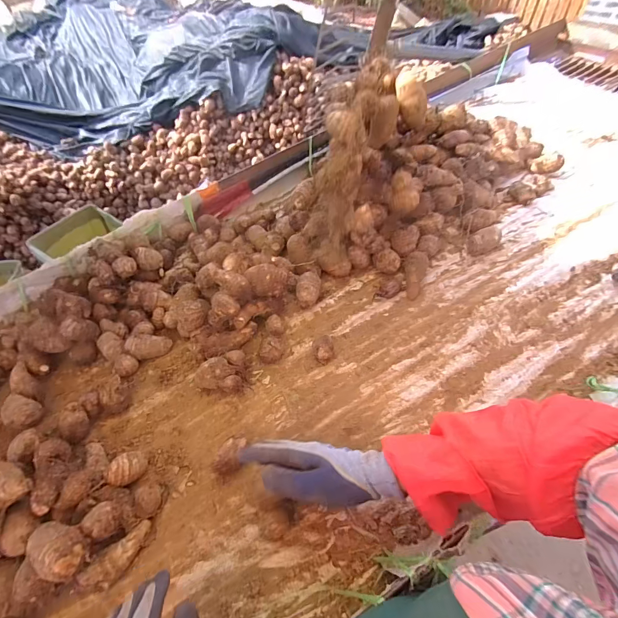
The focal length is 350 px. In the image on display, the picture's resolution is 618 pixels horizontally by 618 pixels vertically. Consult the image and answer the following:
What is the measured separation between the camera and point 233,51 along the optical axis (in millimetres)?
1978

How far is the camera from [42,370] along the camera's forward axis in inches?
24.10

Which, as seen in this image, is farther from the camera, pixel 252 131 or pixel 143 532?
pixel 252 131

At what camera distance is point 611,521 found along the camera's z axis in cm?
23.1

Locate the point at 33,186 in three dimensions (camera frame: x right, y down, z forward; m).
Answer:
(-1.459, -0.645, 1.807)

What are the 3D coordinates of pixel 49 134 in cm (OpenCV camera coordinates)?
(-166.3, -111.2, 219.2)

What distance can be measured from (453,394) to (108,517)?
488 millimetres

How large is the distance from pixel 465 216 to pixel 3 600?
925 mm

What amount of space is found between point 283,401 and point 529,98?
1141 mm

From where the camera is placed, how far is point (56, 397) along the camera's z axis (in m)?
0.63

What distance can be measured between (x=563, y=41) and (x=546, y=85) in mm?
348

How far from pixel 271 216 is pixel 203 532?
0.62 meters

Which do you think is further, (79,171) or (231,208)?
(79,171)

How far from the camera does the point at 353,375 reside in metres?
0.56

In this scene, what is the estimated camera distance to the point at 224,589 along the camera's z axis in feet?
1.32

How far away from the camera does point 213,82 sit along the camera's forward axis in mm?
1997

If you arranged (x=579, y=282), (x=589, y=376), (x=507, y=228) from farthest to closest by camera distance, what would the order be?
(x=507, y=228) > (x=579, y=282) > (x=589, y=376)

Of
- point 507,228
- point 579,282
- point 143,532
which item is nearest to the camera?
point 143,532

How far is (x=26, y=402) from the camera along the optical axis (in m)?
0.56

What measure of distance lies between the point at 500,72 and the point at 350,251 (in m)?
0.89

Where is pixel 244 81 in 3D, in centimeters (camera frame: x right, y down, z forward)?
(-37.0, -128.7, 199.5)

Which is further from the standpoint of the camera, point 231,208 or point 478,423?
point 231,208

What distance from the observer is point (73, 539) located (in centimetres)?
39.2
